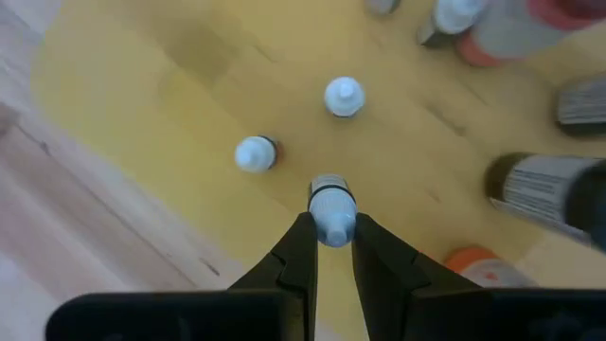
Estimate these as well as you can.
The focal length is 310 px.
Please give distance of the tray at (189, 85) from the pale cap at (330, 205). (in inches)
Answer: 5.0 in
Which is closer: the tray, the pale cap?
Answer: the pale cap
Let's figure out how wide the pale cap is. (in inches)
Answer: 0.5 in
